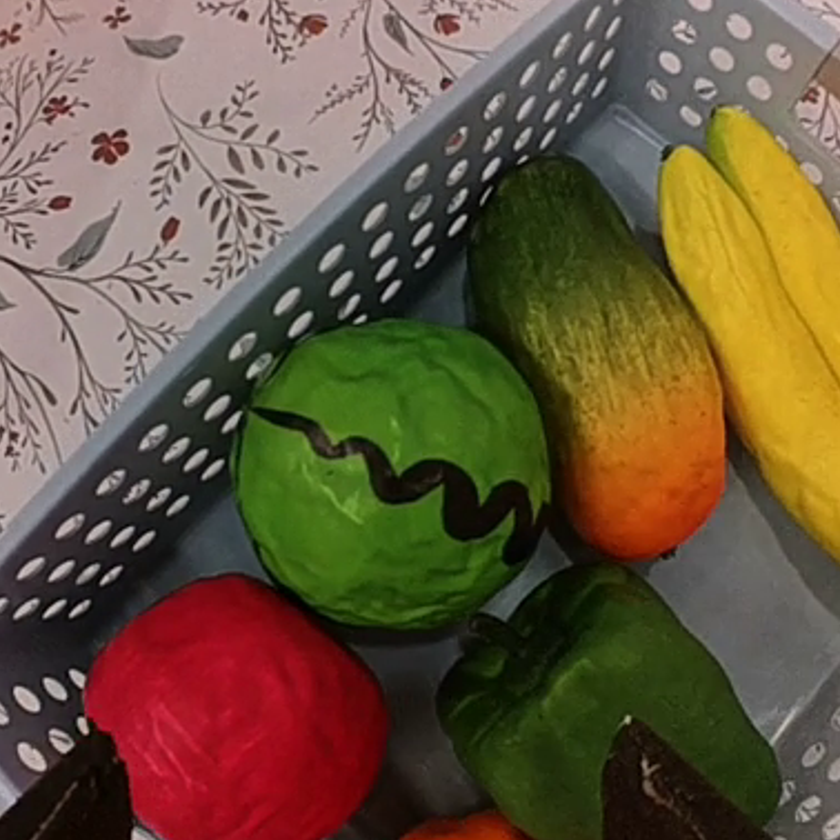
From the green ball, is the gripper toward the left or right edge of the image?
left

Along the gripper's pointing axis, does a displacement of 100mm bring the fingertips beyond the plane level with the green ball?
yes

